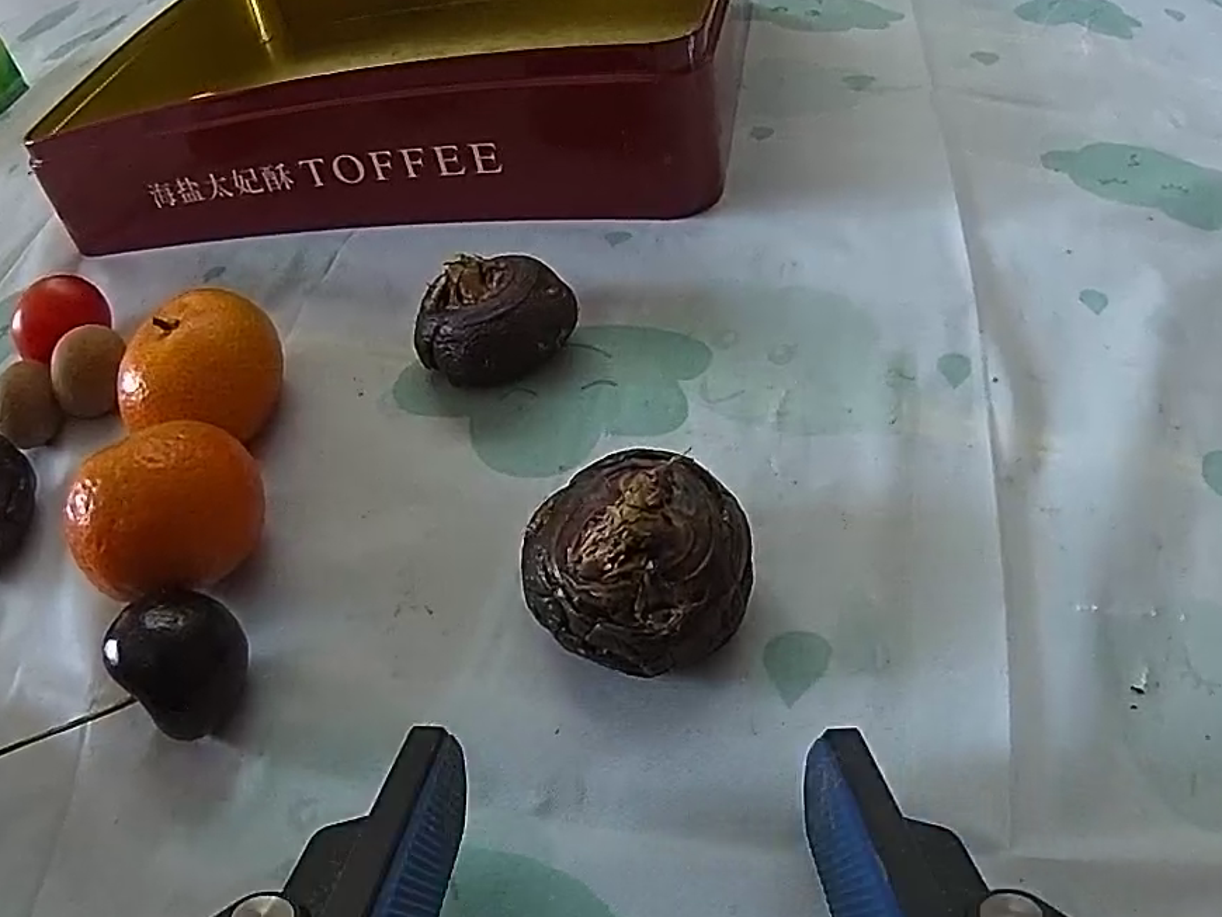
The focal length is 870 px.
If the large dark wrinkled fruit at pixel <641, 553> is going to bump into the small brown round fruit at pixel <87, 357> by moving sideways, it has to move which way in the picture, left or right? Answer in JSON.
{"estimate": "left"}
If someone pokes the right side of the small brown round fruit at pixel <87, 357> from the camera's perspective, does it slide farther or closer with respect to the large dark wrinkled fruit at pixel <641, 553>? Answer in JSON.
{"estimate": "farther"}
